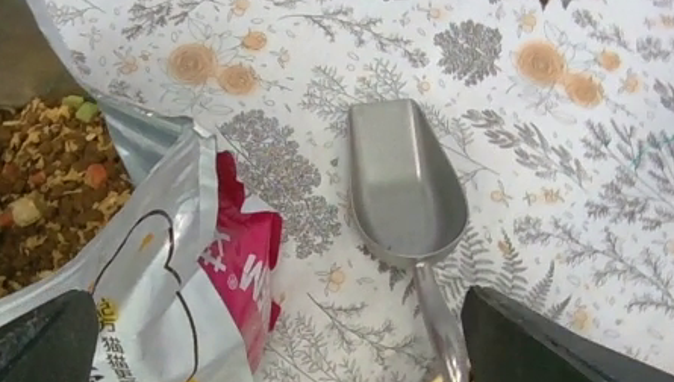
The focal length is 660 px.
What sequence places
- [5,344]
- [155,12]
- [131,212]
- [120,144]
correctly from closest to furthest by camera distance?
[5,344]
[131,212]
[120,144]
[155,12]

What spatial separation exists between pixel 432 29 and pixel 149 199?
41.9 centimetres

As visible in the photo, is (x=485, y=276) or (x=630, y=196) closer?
(x=485, y=276)

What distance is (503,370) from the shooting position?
125 millimetres

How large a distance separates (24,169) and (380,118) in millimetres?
262

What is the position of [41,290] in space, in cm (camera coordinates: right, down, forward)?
(-8.6, 2.9, 18.3)

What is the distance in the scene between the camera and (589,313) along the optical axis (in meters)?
0.49

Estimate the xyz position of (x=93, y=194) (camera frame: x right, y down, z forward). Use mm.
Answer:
(-135, 2, 351)

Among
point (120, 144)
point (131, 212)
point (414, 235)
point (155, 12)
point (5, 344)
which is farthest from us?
point (155, 12)

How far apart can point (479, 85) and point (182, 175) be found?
394 millimetres

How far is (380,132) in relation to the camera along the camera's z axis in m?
0.51

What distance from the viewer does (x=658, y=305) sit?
496mm

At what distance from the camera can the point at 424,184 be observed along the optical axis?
1.660ft

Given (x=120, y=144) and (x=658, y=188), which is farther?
(x=658, y=188)

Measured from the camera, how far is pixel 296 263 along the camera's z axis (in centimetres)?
48.5

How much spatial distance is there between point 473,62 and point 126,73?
28.7 centimetres

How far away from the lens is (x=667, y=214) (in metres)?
0.52

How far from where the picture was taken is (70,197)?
355 millimetres

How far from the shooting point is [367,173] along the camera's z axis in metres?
0.50

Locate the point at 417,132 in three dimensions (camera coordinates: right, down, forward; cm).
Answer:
(6.0, -4.4, 51.3)

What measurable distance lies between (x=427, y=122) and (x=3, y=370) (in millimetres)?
436

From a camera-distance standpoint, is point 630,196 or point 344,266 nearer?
point 344,266

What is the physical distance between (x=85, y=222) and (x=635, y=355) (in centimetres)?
38.8
